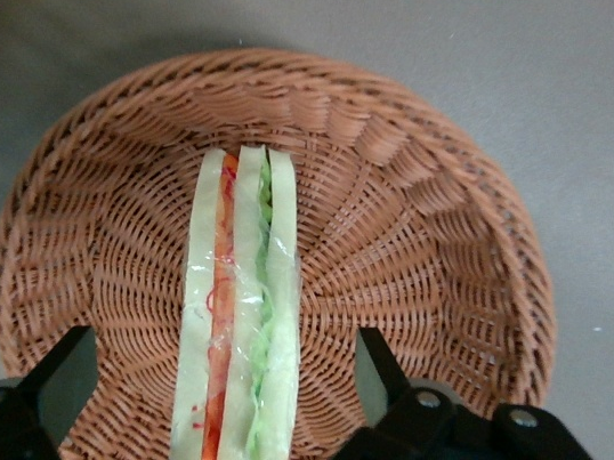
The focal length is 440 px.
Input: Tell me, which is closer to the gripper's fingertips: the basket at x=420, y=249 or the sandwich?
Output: sandwich
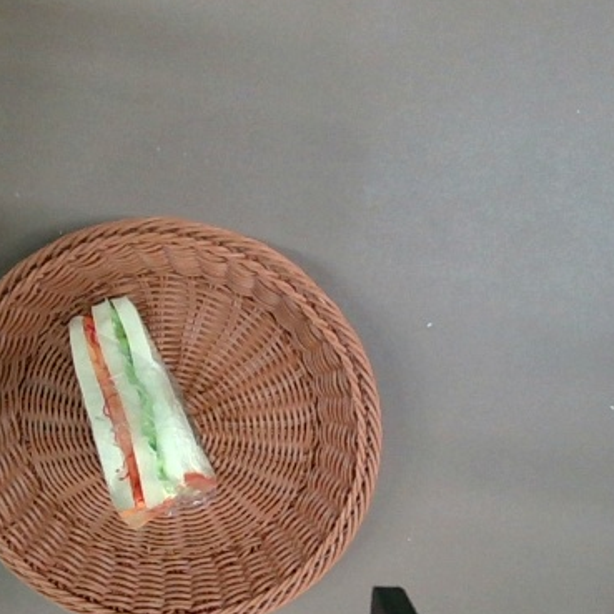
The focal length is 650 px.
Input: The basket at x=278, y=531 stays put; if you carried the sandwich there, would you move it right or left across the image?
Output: right
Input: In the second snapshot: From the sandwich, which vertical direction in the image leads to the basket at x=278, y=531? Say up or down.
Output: down
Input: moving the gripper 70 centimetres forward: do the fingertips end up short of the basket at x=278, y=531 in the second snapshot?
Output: no
